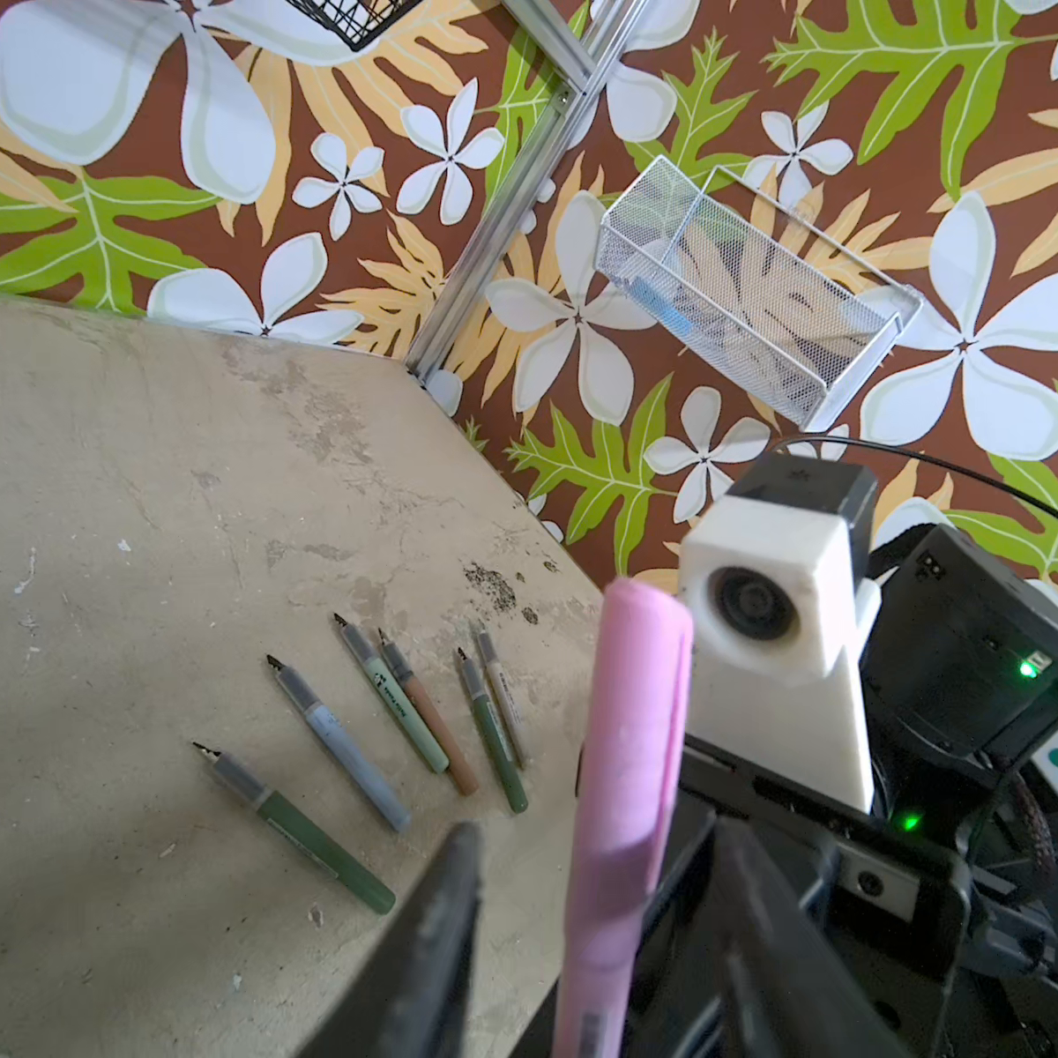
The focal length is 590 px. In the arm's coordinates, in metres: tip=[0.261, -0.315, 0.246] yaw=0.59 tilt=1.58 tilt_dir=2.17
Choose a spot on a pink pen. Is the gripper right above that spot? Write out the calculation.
Pink pen: pixel (638, 707)
Spot straight below the gripper: below the image
Gap right in the image ≈ -0.014 m
Gap up in the image ≈ -0.003 m
Image right, in the arm's axes = (cos(yaw), sin(yaw)) = (cos(0.59), sin(0.59)) = (0.831, 0.556)
Image up, in the arm's axes = (-sin(yaw), cos(yaw)) = (-0.556, 0.831)
Move = gap right × image right + gap up × image up = -0.014 × (0.831, 0.556) + (-0.003) × (-0.556, 0.831) = (-0.010, -0.010) m
Goal = tip + move = (0.261, -0.315) + (-0.010, -0.010) = (0.251, -0.325) m
Length of the move = √((-0.010)² + (-0.010)²) = 0.014 m
Lined up (within 0.02 m)? 0.014 < 0.02, so yes
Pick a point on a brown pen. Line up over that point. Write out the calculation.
Brown pen: pixel (409, 681)
Spot straight below the gripper: below the image
Gap right in the image ≈ 0.008 m
Gap up in the image ≈ 0.252 m
Image right, in the arm's axes = (cos(yaw), sin(yaw)) = (cos(0.59), sin(0.59)) = (0.831, 0.556)
Image up, in the arm's axes = (-sin(yaw), cos(yaw)) = (-0.556, 0.831)
Move = gap right × image right + gap up × image up = 0.008 × (0.831, 0.556) + 0.252 × (-0.556, 0.831) = (-0.133, 0.214) m
Goal = tip + move = (0.261, -0.315) + (-0.133, 0.214) = (0.128, -0.101) m
Length of the move = √((-0.133)² + 0.214²) = 0.252 m
Lined up before moving (within 0.02 m)? 0.252 ≥ 0.02, so no
